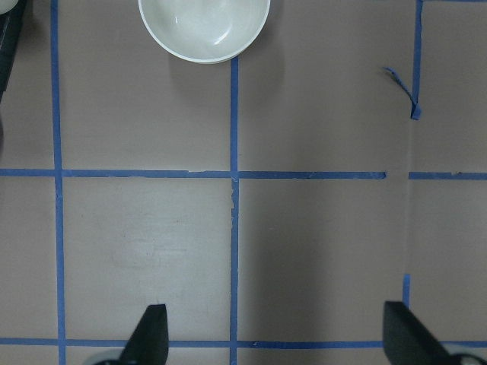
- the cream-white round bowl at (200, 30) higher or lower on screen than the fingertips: higher
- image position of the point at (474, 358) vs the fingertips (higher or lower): lower
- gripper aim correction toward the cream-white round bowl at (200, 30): 74 mm to the left; 223 mm up
